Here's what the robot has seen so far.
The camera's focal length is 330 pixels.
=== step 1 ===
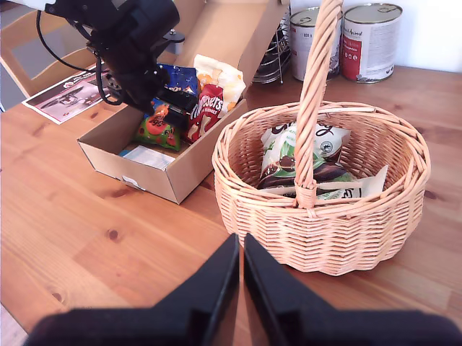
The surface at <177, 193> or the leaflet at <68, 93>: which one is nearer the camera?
The surface at <177, 193>.
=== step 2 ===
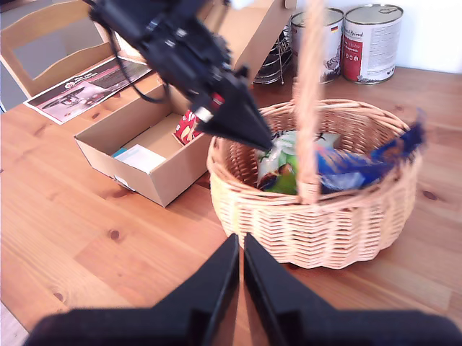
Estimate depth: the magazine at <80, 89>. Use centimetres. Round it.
86 centimetres.
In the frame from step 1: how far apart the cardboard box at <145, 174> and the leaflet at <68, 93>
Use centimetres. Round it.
53 centimetres.
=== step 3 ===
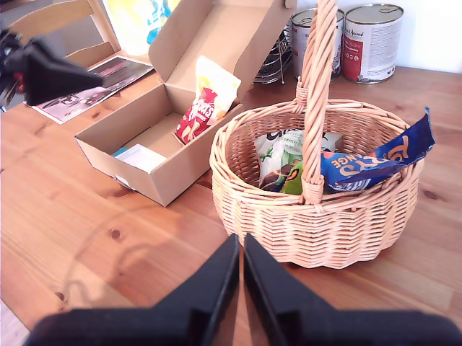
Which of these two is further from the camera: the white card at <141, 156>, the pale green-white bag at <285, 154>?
The white card.
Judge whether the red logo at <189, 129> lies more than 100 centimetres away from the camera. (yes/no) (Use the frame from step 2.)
No.
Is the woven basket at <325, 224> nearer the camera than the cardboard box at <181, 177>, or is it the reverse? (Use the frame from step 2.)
The woven basket.
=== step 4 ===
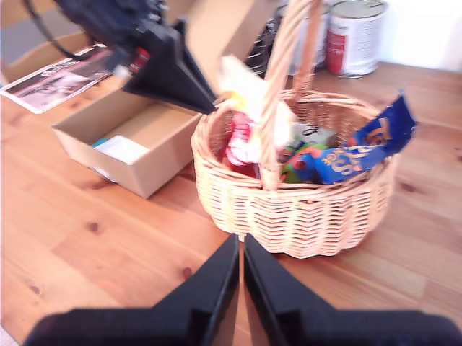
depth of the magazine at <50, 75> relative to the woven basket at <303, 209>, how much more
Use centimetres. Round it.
57 centimetres.
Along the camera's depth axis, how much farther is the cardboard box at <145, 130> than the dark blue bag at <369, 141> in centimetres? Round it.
30 centimetres.
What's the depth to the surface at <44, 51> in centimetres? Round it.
89 centimetres.
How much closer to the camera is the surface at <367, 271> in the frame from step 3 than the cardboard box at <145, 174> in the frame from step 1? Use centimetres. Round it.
11 centimetres.
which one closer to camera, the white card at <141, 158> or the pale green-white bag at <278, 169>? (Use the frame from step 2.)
The pale green-white bag.
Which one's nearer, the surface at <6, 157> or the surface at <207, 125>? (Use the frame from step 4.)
The surface at <207, 125>.
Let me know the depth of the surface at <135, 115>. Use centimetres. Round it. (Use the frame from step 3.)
61 centimetres.
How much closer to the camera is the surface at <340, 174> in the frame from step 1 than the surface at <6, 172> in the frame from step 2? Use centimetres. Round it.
26 centimetres.
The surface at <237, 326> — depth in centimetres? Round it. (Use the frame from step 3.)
34 centimetres.
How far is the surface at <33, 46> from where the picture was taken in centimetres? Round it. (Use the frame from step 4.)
87 centimetres.
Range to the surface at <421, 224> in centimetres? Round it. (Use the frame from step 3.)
39 centimetres.
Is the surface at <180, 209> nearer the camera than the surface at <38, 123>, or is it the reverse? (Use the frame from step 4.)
The surface at <180, 209>.
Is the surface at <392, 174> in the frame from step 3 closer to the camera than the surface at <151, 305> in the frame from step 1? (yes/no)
Yes.
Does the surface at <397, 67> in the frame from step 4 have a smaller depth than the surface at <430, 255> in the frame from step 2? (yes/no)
No.
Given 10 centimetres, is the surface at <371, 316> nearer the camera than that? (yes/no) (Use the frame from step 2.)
Yes.
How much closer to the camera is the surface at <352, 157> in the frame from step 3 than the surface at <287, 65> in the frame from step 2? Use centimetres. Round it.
42 centimetres.
